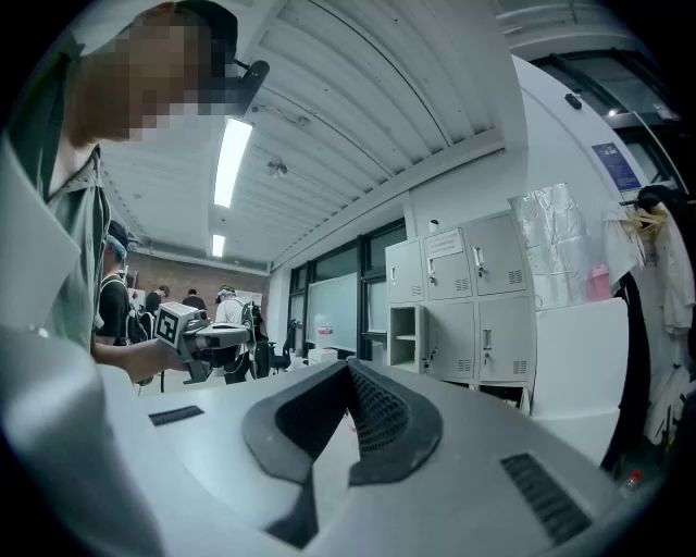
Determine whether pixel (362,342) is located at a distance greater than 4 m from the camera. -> no
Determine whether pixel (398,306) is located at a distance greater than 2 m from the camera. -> no
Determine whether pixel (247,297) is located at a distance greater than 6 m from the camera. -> no
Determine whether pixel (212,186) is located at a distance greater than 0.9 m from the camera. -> yes
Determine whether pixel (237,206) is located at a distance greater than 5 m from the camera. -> no
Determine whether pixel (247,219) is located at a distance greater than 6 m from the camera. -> no
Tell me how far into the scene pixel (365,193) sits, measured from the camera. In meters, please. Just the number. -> 2.05
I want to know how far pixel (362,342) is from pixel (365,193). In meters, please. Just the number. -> 2.04
